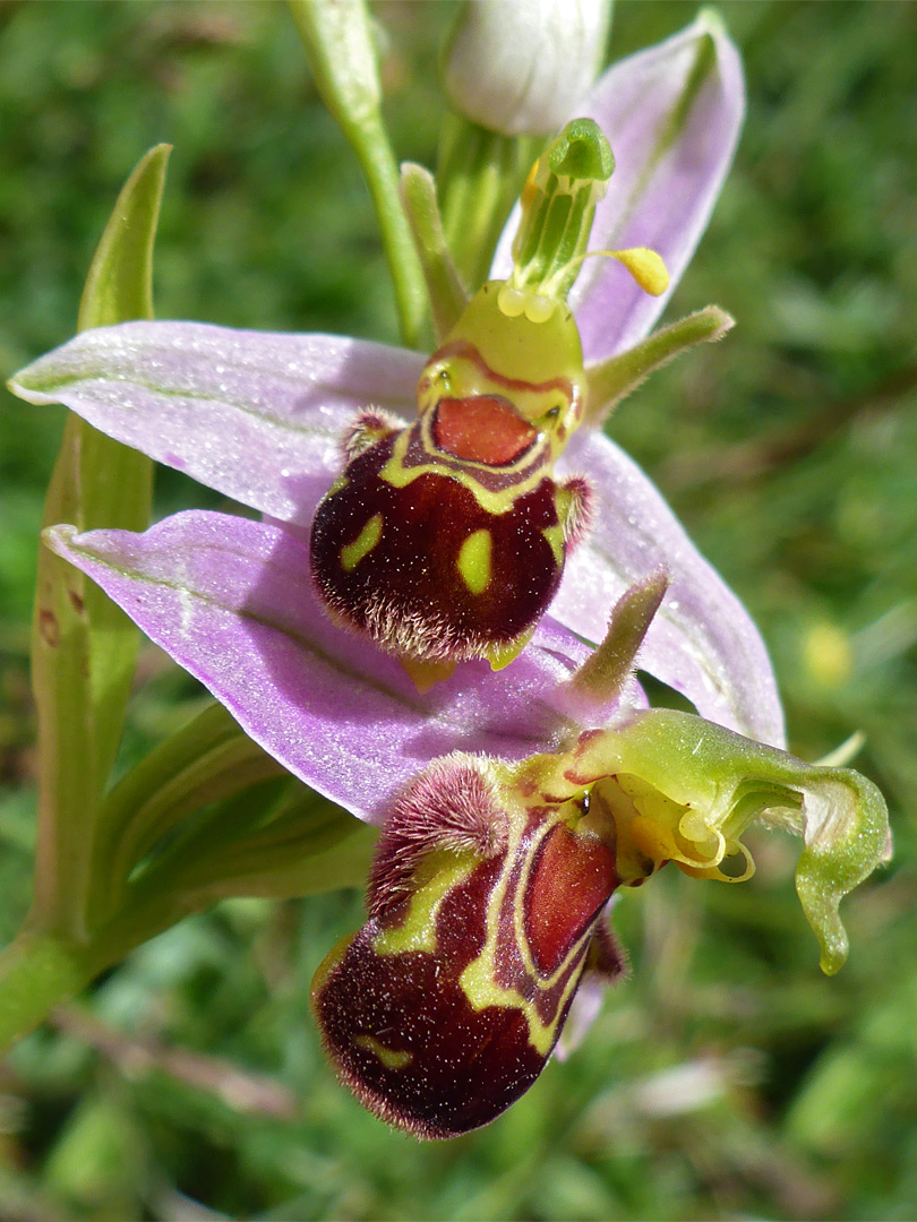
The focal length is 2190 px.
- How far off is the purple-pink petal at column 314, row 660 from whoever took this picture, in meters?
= 0.056
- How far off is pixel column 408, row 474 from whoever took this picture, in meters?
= 0.055
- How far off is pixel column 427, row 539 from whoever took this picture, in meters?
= 0.054
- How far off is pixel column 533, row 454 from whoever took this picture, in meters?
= 0.058
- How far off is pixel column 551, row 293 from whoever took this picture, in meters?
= 0.061
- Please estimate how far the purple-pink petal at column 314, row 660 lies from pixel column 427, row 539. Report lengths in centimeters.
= 0.5
